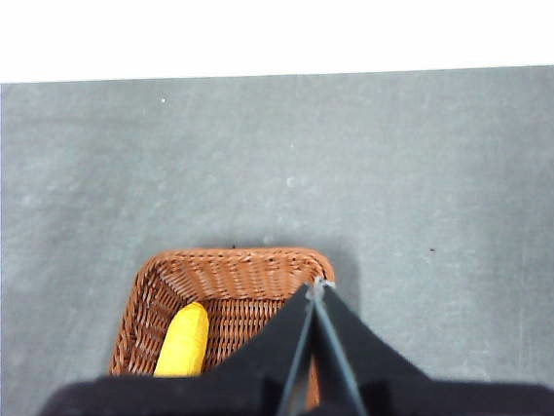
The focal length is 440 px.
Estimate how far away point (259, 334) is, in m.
0.095
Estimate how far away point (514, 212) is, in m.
0.489
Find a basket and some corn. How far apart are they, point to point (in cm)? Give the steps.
Basket: pixel (233, 269), depth ≈ 43.5 cm
Corn: pixel (185, 342), depth ≈ 40.0 cm
Difference in the image plane ≈ 7.1 cm
Depth difference = 43.5 − 40.0 = 3.5 cm
Straight-line distance = √(difference in the image plane² + depth difference²) = √(7.1² + 3.5²) = 7.9 cm
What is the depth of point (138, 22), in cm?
58.2
